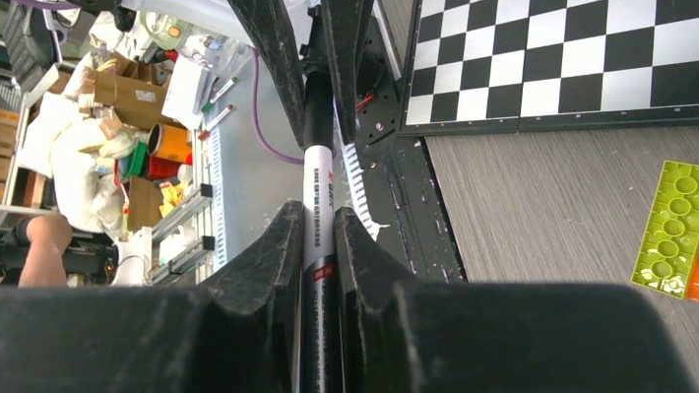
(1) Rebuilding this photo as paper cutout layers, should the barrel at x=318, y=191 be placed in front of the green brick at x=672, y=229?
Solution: Yes
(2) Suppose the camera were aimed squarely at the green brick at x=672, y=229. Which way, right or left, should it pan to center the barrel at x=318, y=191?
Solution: Left
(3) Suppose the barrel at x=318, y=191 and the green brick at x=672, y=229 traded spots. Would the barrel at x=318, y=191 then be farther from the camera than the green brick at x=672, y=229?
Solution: Yes
